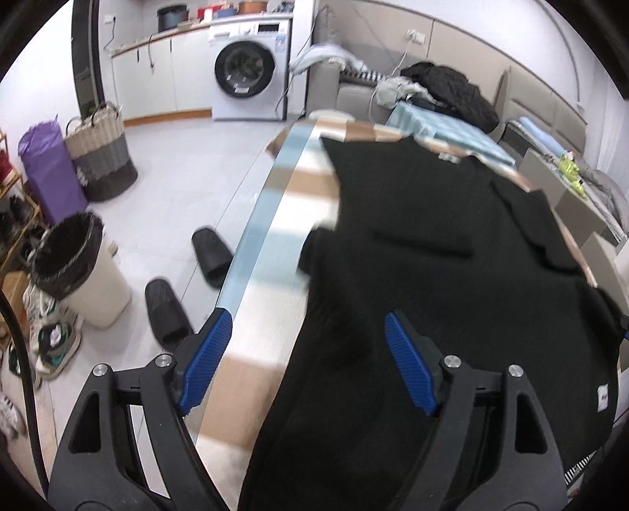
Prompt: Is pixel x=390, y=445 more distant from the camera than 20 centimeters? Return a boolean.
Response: False

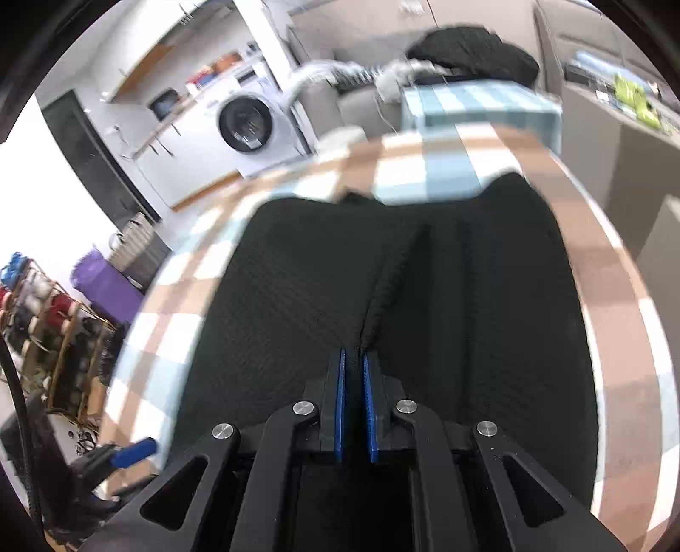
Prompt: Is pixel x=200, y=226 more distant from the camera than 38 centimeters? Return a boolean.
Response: True

